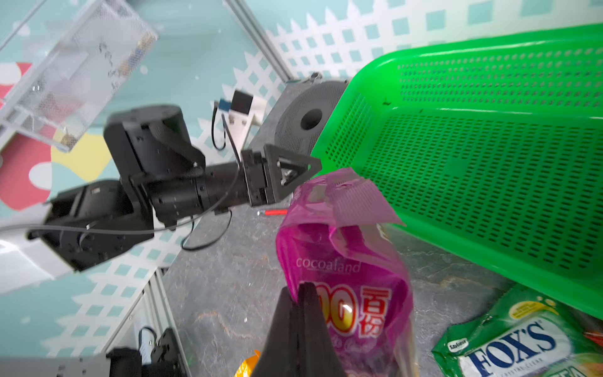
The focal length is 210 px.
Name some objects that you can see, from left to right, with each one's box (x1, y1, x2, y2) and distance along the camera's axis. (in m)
1. clear plastic box: [0, 0, 158, 151], 0.333 m
2. gray roll: [275, 81, 347, 155], 0.476 m
3. green plastic basket: [312, 25, 603, 318], 0.310 m

